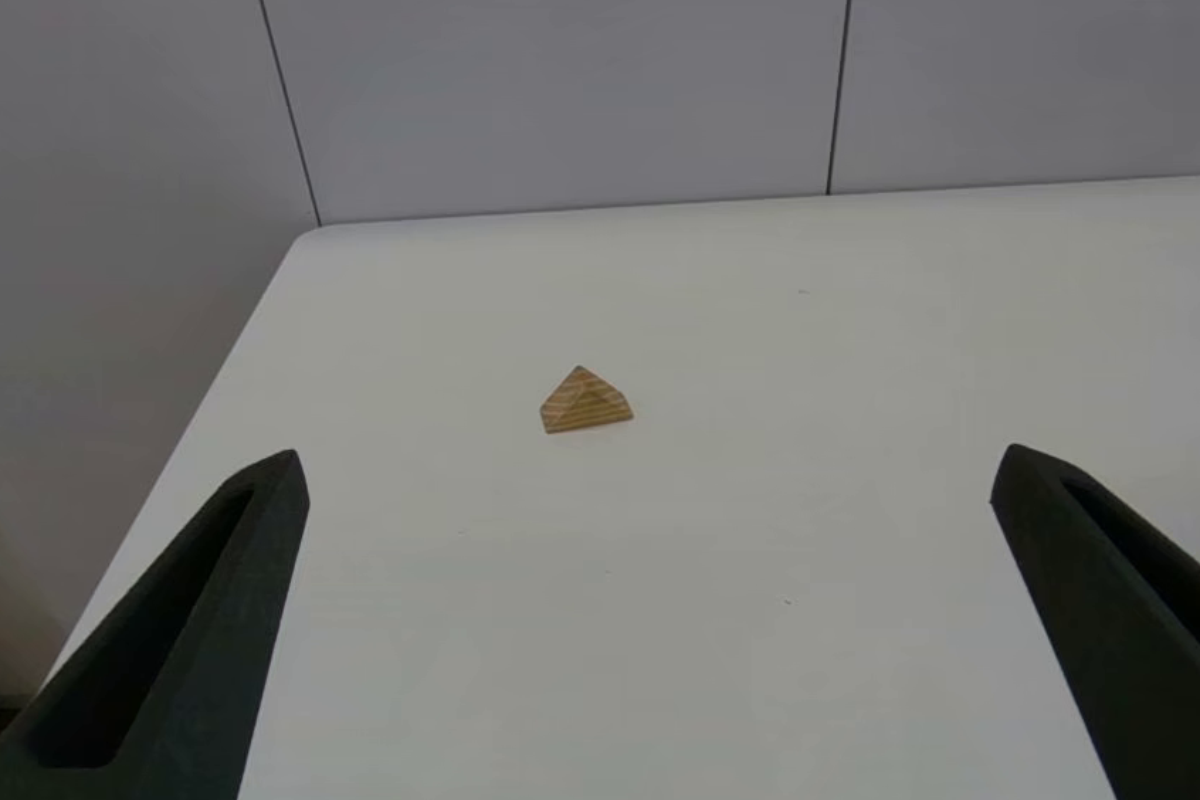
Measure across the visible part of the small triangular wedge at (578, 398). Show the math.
Physical size ≈ 4.2 cm
Opposite edges: (541, 405), (618, 391)
Size in pixels = √((618 - 541)² + (405 - 391)²) = 78 px
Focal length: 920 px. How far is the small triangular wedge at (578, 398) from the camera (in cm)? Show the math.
Distance = focal length × physical size / size in pixels = 920 × 4.2 / 78 = 49.5 cm
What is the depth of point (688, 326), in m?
0.57
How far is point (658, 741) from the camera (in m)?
0.35
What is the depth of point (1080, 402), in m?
0.49
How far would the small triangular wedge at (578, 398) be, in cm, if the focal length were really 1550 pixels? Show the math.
Distance = focal length × physical size / size in pixels = 1550 × 4.2 / 78 = 83.5 cm
